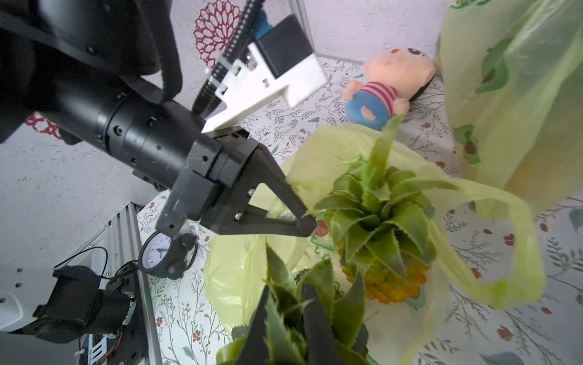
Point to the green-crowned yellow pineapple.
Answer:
[380, 242]

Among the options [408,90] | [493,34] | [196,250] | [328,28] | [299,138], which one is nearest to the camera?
[493,34]

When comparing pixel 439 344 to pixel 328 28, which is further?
pixel 328 28

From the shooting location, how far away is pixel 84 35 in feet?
0.346

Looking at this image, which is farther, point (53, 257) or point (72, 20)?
point (53, 257)

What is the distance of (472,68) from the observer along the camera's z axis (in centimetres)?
20.9

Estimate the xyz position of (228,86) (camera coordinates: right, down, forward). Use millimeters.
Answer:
(-44, -62, 142)

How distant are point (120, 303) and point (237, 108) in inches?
17.45

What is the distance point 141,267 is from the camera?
40.9cm

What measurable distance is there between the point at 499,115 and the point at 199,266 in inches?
19.10

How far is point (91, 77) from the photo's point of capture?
0.410 ft

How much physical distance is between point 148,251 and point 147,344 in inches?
6.13

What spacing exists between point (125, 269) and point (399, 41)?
79.7cm

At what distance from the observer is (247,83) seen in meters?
0.138

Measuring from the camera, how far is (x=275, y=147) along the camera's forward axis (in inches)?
20.33

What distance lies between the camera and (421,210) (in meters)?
0.144

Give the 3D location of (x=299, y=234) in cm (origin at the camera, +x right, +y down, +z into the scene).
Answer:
(0.7, 4.0, 17.4)

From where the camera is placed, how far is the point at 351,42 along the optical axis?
22.83 inches
